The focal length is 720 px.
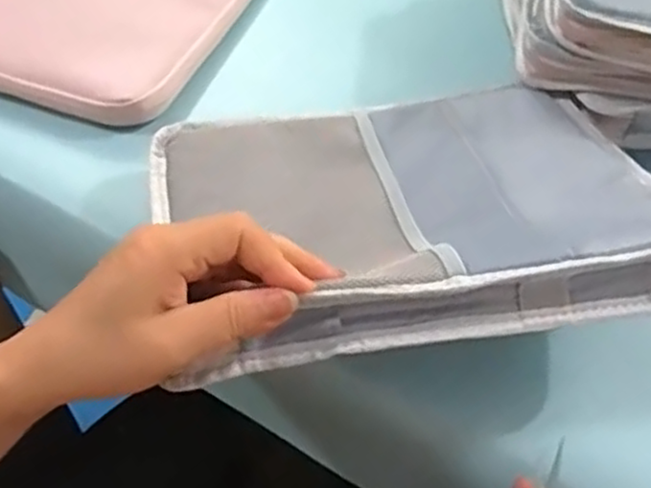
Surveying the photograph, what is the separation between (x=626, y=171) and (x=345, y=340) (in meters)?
0.209

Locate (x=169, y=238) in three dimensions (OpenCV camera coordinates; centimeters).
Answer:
(-6.8, -0.3, 31.3)

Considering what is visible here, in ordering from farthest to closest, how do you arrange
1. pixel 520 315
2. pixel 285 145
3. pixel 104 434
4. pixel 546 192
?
1. pixel 104 434
2. pixel 285 145
3. pixel 546 192
4. pixel 520 315

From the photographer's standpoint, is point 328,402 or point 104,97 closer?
point 328,402

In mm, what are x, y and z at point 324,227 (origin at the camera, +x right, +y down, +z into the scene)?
(-1, -10, 429)

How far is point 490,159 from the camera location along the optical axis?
454 mm

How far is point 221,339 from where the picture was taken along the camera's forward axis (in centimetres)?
32.0

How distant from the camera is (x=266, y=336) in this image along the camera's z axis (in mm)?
339

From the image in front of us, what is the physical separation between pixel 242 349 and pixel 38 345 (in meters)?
0.091

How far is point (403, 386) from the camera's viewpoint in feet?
1.389

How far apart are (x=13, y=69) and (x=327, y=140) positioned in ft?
0.779

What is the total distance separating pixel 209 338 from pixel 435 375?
15.9 centimetres

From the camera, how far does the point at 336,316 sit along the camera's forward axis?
1.122 ft

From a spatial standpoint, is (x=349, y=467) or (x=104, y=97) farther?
(x=104, y=97)

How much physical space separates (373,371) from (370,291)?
0.348 ft

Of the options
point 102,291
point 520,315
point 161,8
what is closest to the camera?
point 102,291

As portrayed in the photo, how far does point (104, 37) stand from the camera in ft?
1.668

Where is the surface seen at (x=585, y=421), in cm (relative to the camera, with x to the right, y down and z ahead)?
(14.3, 9.8, 40.2)

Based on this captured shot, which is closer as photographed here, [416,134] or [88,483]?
[416,134]

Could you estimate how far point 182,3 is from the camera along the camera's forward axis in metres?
0.562

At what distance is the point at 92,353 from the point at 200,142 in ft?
0.645

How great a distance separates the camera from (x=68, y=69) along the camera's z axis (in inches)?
19.88

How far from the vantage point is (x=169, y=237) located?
12.31 inches
